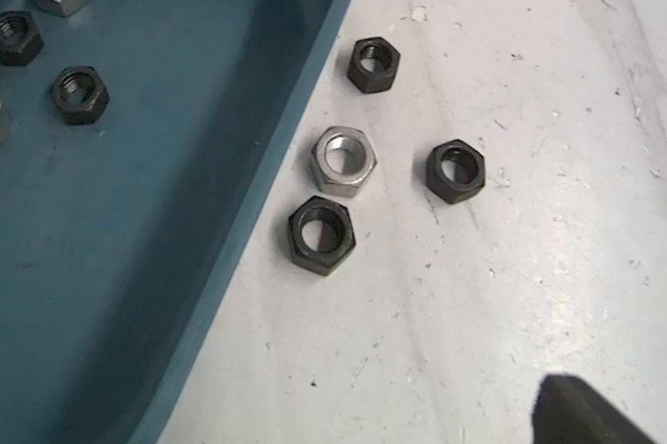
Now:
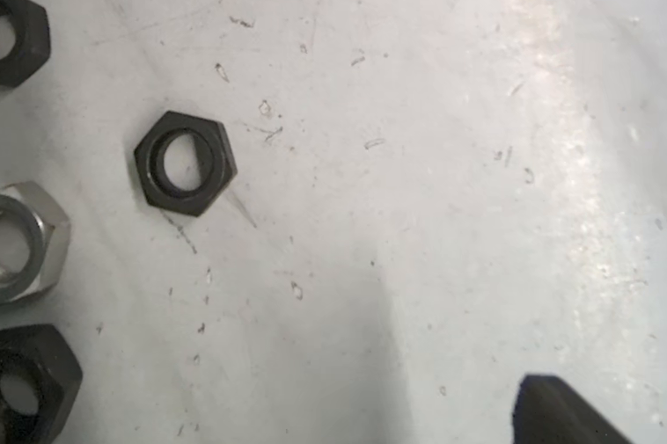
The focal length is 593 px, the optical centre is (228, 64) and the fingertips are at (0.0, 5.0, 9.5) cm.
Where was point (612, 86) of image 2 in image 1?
out of view
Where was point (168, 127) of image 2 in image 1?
[455, 146]
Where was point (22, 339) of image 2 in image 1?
[337, 207]
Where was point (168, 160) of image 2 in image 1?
[445, 165]
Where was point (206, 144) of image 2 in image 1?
[472, 166]
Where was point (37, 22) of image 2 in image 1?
[393, 69]
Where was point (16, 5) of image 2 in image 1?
[392, 54]
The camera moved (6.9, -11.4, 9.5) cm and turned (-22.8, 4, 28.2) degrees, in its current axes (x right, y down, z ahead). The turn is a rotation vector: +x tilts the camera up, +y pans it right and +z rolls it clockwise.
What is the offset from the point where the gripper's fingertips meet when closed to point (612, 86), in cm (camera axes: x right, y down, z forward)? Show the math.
Match in image 1: out of view, so can't triangulate
Depth ≈ 13.4 cm
Right of the camera = (x - centre x) × depth / focal length = (612 - 228) × 13.4 / 593 = 8.7 cm
Down from the camera = (y - centre y) × depth / focal length = (86 - 64) × 13.4 / 593 = 0.5 cm
Offset = (right, down, depth) - fingertips = (8.7, 0.5, 13.4) - (0.0, 5.0, 9.5) = (8.7, -4.5, 3.9) cm
Is that point where the fingertips would close? no
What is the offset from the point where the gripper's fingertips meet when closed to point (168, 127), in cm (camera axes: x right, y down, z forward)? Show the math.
Match in image 1: (455, 146)
Lens distortion: small
With the camera's turn undone = (455, 146) rotated by (22.8, -4, -28.2) degrees = (375, -197)
Shift in y = -197 - 127 = -324 px
Pixels from centre = -197 - 64 = -261 px
Depth = (focal length × move down - pixels from centre × move ahead) / shift = (593 × (-11.4) - (-261) × 9.5) / (-324) = (-6760.2 - (-2479.5)) / (-324) = -4280.7 / (-324) = 13.2 cm
Right of the camera = (x - centre x) × depth / focal length = (168 - 228) × 13.2 / 593 = -1.3 cm
Down from the camera = (y - centre y) × depth / focal length = (127 - 64) × 13.2 / 593 = 1.4 cm
Offset = (right, down, depth) - fingertips = (-1.3, 1.4, 13.2) - (0.0, 5.0, 9.5) = (-1.3, -3.6, 3.7) cm
Is that point where the fingertips would close? no
